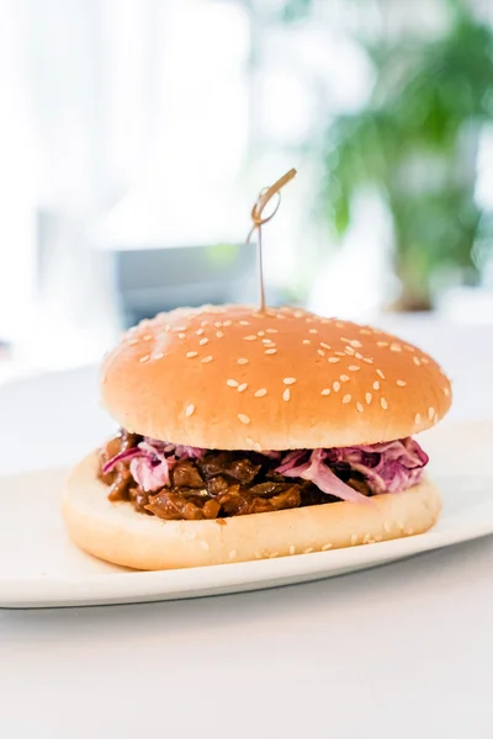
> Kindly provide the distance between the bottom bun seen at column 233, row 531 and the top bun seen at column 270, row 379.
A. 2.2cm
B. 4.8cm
B.
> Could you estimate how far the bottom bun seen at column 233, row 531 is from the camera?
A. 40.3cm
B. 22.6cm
A.
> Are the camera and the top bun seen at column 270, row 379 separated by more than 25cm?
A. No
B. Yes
B.
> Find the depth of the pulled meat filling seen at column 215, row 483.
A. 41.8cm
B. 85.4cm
A.
